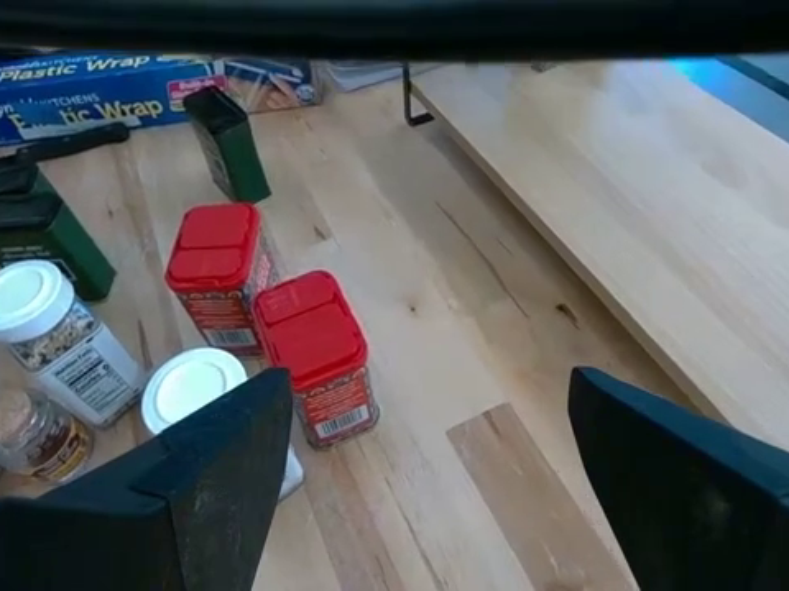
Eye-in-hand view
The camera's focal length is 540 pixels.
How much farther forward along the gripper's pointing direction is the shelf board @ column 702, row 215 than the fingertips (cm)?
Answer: Approx. 24.8 centimetres.
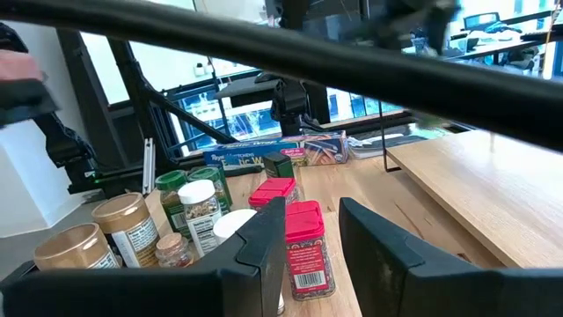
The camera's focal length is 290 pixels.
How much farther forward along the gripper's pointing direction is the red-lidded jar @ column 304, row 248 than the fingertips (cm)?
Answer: Approx. 12.9 centimetres.
